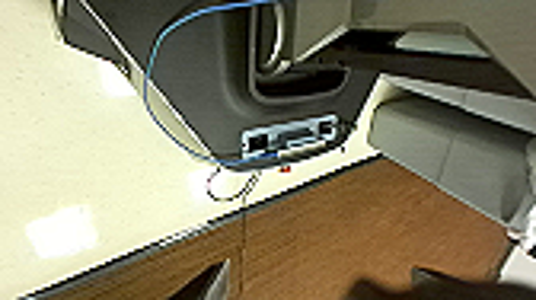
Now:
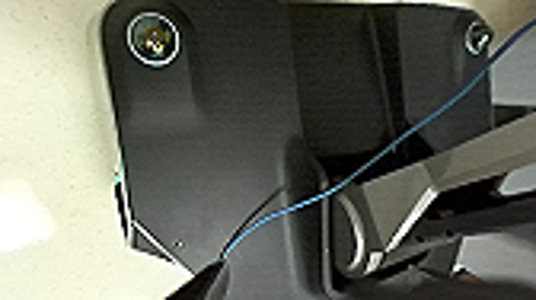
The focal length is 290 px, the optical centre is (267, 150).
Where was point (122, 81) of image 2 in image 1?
out of view
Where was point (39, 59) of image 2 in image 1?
out of view
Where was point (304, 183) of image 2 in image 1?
out of view
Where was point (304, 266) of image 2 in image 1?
[233, 65]
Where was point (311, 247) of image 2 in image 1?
[239, 48]
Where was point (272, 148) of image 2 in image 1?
out of view
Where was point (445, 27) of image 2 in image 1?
out of view
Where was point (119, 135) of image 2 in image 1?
out of view
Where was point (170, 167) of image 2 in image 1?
out of view
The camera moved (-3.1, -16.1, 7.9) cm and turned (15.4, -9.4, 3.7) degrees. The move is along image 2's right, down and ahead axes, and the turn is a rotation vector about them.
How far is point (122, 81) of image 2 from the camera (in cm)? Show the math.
Match in image 1: out of view, so can't triangulate
Depth by eye ≈ 31.3 cm
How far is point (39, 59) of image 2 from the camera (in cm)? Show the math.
Match in image 1: out of view, so can't triangulate
Depth by eye ≈ 51.2 cm
